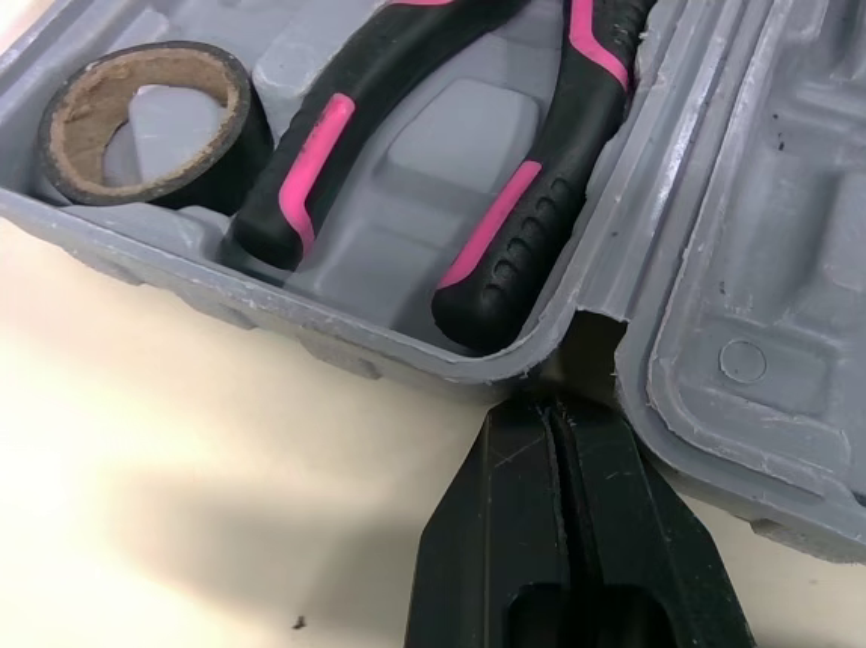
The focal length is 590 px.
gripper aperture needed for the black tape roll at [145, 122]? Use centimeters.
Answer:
Close to 4.0 cm.
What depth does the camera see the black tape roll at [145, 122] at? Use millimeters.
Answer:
About 112 mm from the camera.
